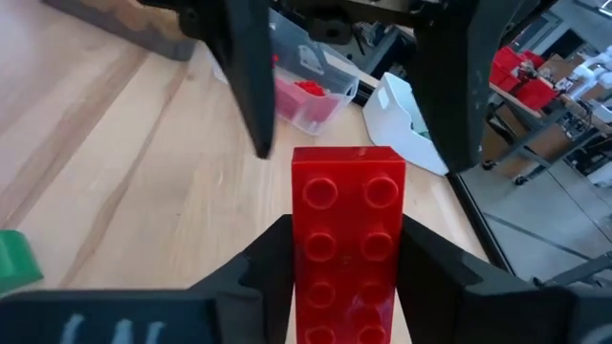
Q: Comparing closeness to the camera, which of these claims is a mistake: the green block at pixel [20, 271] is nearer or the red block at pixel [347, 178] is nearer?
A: The green block is nearer.
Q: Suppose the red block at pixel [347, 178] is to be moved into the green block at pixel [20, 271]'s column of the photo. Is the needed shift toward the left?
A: Yes.
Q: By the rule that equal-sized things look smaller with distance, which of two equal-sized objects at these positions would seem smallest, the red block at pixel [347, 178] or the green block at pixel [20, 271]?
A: The green block.
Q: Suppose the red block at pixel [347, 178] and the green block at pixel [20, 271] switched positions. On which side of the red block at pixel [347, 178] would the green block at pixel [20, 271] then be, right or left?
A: Right.
